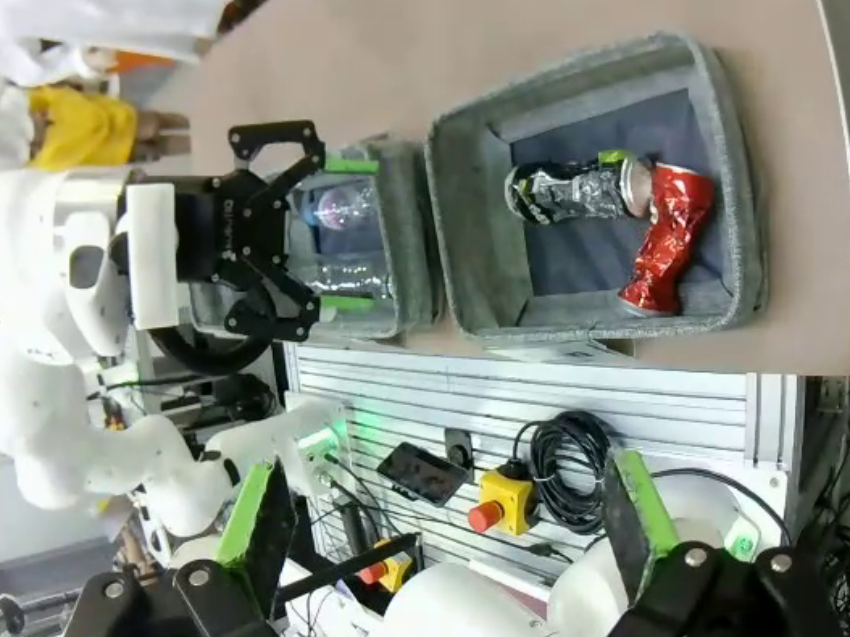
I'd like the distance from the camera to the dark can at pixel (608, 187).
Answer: 18.1 inches.
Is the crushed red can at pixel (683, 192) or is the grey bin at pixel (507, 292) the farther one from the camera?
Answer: The grey bin.
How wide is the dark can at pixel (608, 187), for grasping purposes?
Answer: 1.8 inches.
